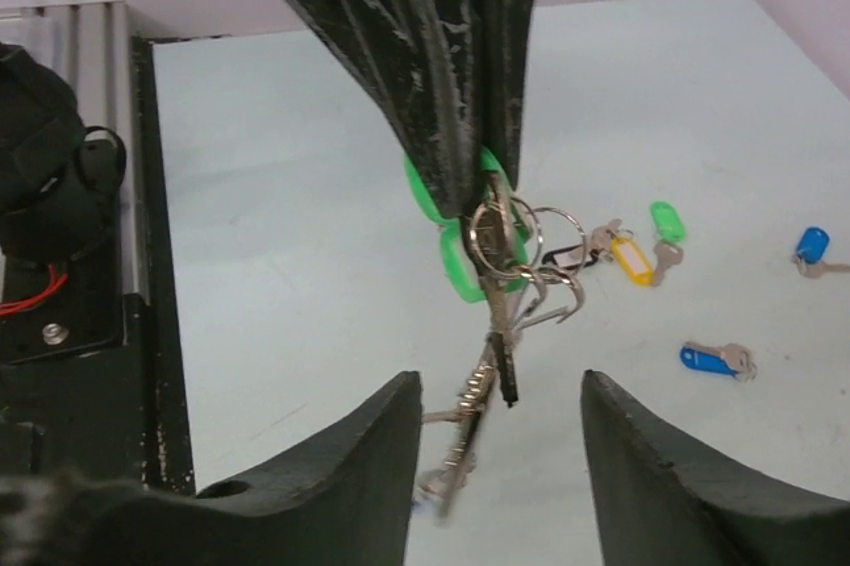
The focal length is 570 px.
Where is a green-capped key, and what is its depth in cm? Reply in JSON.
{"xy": [671, 229], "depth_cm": 48.8}
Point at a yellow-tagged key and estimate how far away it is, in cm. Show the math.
Position in the image: (632, 259)
Endpoints: (614, 237), (649, 283)
Apparent size = √((649 − 614)² + (283 − 237)²) = 58 px
Physical size ≈ 4.9 cm
Distance = focal length × physical size / apparent size = 570 × 4.9 / 58 = 48.2 cm
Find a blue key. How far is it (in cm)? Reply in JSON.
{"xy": [813, 240], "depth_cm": 50.2}
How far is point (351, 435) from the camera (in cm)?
9.8
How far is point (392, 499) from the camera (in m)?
0.109
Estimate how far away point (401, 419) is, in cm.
11.8
